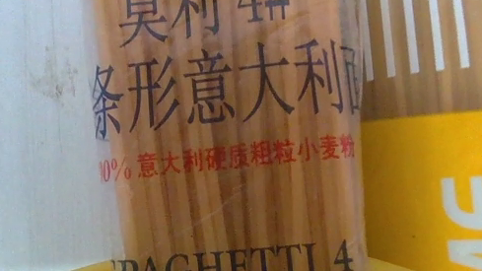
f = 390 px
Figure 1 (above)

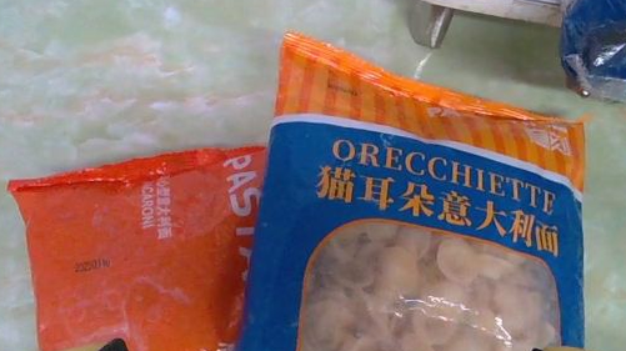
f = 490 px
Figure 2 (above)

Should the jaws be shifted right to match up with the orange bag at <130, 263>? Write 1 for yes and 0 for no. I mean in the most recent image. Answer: 0
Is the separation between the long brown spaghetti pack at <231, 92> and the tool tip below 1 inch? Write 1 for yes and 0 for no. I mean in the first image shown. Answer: 0
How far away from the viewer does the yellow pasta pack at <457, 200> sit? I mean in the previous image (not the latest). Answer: Close to 3.6 inches.
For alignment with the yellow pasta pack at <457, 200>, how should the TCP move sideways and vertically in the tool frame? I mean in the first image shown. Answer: That's 2.0 inches right and 0.6 inches up.
